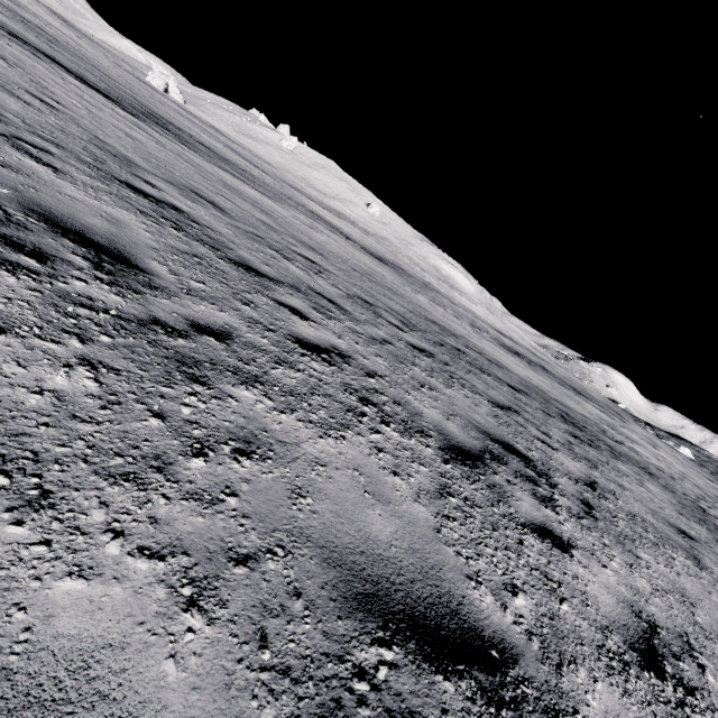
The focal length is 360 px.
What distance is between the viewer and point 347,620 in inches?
65.3

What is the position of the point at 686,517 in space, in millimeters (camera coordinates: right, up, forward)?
(8739, -4242, 9594)

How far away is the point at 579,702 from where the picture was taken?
6.72 feet

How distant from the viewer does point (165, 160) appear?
9.79 meters

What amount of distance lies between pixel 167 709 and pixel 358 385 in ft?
10.6

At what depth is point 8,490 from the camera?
51.7 inches

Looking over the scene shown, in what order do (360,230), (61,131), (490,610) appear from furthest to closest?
(360,230) → (61,131) → (490,610)

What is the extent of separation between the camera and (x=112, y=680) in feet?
3.49

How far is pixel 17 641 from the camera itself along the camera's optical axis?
102cm

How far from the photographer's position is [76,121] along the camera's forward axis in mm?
7461

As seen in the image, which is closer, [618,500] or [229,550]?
[229,550]

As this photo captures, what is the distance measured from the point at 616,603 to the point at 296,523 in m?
3.33

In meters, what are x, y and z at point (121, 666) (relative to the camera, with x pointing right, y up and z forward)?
(-0.73, -0.94, 1.10)

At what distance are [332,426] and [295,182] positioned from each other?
66797mm

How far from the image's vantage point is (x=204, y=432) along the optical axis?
7.04ft

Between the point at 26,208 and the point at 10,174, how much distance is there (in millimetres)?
816

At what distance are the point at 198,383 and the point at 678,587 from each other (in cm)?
635

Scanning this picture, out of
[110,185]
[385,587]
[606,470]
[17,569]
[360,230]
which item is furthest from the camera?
[360,230]

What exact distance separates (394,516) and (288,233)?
10.9 m

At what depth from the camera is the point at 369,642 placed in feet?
5.36

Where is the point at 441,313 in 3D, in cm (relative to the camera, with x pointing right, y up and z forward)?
(462, 255, 2012)

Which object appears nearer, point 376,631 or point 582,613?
point 376,631
